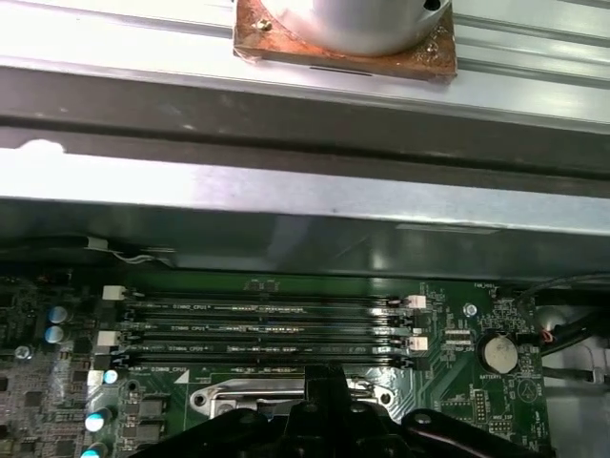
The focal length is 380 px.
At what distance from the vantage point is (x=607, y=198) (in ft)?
0.211

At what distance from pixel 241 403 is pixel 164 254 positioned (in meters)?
0.080

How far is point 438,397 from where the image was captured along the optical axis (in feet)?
0.662

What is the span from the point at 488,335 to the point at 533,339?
0.027 meters

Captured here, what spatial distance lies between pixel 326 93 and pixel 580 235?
217 mm

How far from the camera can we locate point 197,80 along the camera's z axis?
24.4 cm

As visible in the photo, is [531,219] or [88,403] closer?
[531,219]

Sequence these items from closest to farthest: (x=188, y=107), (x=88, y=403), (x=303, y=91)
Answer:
(x=188, y=107) → (x=88, y=403) → (x=303, y=91)

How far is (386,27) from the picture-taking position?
0.239m

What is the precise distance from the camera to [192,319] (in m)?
0.189

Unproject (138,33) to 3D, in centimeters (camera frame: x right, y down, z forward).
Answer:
(-10.6, -12.8, 24.2)

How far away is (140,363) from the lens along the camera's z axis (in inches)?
7.12

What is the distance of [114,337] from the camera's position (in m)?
0.165

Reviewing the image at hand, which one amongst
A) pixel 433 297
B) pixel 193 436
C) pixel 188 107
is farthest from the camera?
pixel 433 297

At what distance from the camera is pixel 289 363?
191 millimetres

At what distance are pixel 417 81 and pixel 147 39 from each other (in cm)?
18.6

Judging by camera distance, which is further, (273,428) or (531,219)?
(273,428)

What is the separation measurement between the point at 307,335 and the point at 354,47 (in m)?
0.186

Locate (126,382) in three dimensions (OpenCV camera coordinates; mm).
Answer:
(-84, 71, 179)

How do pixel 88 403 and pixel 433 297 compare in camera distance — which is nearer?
pixel 88 403

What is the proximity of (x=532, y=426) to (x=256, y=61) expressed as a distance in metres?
0.274

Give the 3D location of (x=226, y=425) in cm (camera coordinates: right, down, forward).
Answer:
(-2.0, 5.0, 9.8)

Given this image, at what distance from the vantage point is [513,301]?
0.726ft
